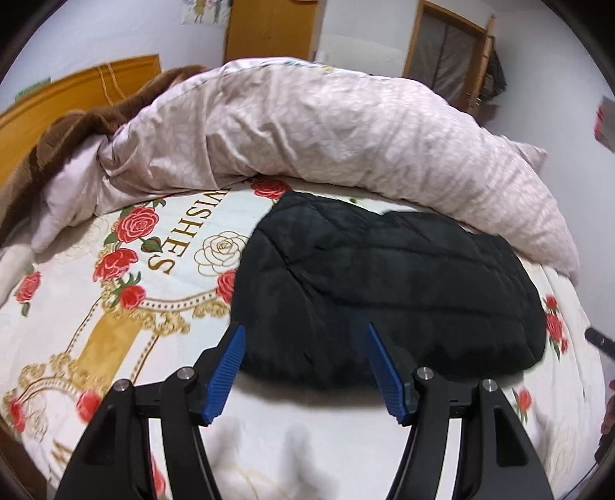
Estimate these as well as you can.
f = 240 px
**Which is the more faraway one, the black quilted puffer jacket at (x=384, y=292) or the rose-print bed cover at (x=115, y=300)? Answer in a sentence.**
The farther one is the rose-print bed cover.

**Which is the more faraway one, the rolled pale pink duvet at (x=327, y=134) or pixel (x=186, y=277)? Answer in a sentence.**
The farther one is the rolled pale pink duvet at (x=327, y=134).

**Which is the more faraway one, pixel (x=125, y=211) or pixel (x=494, y=246)? Answer in a sentence.**
The farther one is pixel (x=125, y=211).

**Which is the more faraway one, pixel (x=334, y=342) or pixel (x=393, y=192)? Answer in a sentence.**
The farther one is pixel (x=393, y=192).

**What is the distance between the camera and pixel (x=331, y=234) in centimetres? Tell me briefly.**
Looks like 28.8 centimetres.

**Estimate depth: pixel (x=417, y=250). Answer in centimetres. Tell me briefly.**
About 27.1 centimetres.

